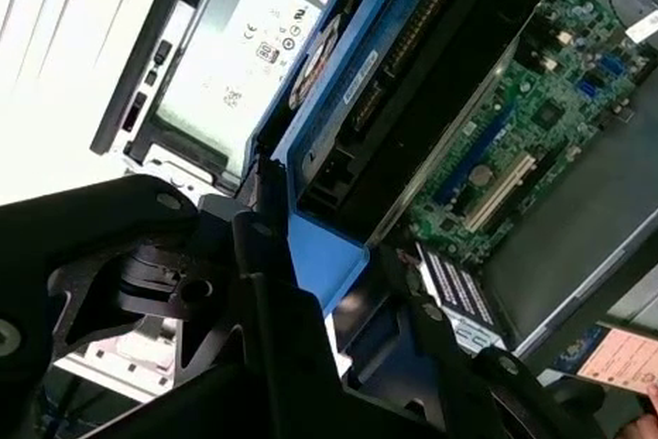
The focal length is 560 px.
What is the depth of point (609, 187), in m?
0.43
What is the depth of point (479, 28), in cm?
12.6
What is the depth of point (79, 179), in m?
0.54
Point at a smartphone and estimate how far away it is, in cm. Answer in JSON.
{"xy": [629, 357], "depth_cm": 61.8}
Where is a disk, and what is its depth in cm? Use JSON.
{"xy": [405, 67], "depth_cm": 13.1}
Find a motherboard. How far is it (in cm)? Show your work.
Position in the image: (517, 137)
Edge pixels: (454, 258), (613, 15)
Size in the image = √((613 − 454)² + (258 − 15)²) = 290 px
Actual size ≈ 24.1 cm
Depth = focal length × actual size / size in the image = 560 × 24.1 / 290 = 46.5 cm
